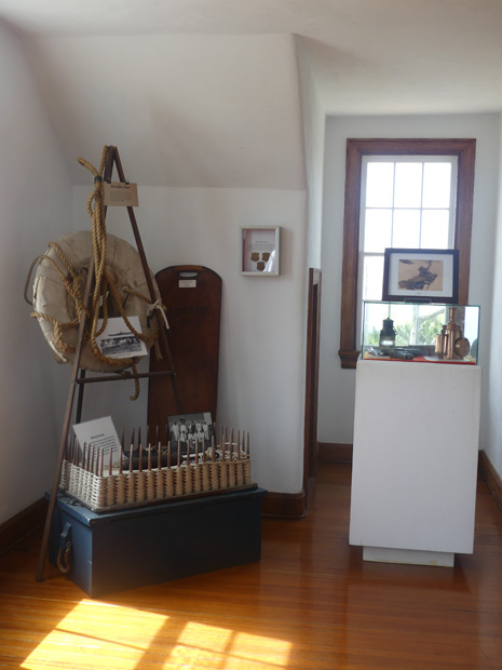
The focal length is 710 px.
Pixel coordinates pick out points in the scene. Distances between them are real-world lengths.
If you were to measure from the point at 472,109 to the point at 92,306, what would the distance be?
3.37 m

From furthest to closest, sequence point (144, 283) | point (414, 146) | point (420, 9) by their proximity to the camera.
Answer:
1. point (414, 146)
2. point (144, 283)
3. point (420, 9)

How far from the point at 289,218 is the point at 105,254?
1.24m

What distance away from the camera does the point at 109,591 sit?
10.5ft

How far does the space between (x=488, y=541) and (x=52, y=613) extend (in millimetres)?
2401

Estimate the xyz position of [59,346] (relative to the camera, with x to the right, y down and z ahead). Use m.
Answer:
(-0.93, 0.06, 3.47)

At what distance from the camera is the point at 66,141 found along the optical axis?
4129 mm

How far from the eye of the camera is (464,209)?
5.46 meters

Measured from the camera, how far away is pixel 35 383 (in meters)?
3.94

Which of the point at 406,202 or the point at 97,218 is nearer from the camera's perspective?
the point at 97,218

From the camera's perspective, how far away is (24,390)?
12.5 feet

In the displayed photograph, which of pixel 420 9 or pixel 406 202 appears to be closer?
pixel 420 9

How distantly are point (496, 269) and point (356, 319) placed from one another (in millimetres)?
1111

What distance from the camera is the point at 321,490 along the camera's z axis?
16.3 feet

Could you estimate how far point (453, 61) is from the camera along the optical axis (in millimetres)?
4055

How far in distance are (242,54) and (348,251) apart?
2.32 m

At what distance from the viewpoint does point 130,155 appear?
4125 mm

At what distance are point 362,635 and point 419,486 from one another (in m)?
0.91

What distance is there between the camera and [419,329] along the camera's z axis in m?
3.62

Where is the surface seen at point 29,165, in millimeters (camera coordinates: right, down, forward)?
(-1189, -908, 3820)

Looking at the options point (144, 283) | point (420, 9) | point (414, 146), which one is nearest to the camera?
point (420, 9)

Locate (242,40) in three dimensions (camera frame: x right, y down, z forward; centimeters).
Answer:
(-4, -147, 355)

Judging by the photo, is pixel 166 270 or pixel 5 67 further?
pixel 166 270
